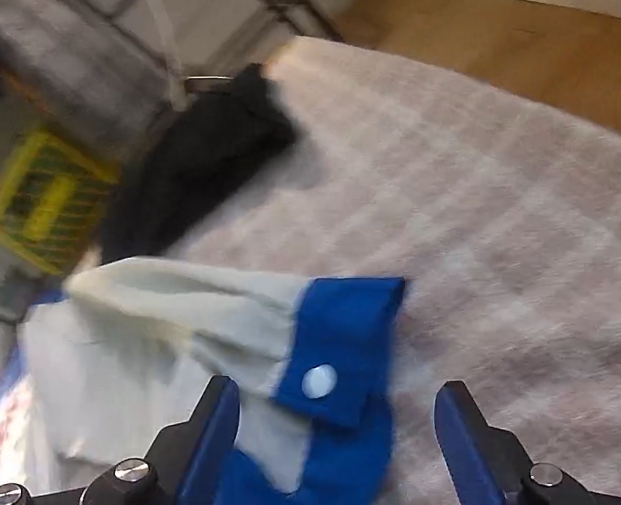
What is the true 3D distance from the blue cuff at 326,417 to the point at 112,125? Give it in cm. Reply in plain English.
Estimated: 88.0 centimetres.
The blue cuff at 326,417 closer than the point at 316,243? Reply YES or NO.
YES
Tell me the distance between the point at 316,243 and the point at 46,482. Give it in cm. Reply in plain English.
Close to 32.3 centimetres.
